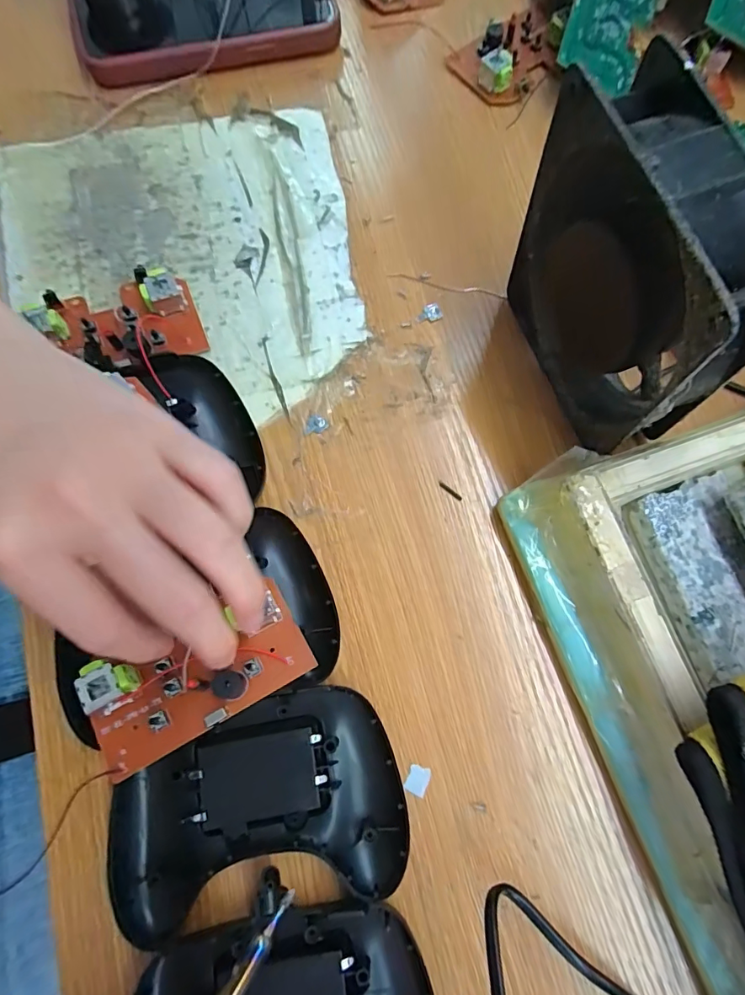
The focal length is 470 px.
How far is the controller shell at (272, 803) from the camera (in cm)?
21.2
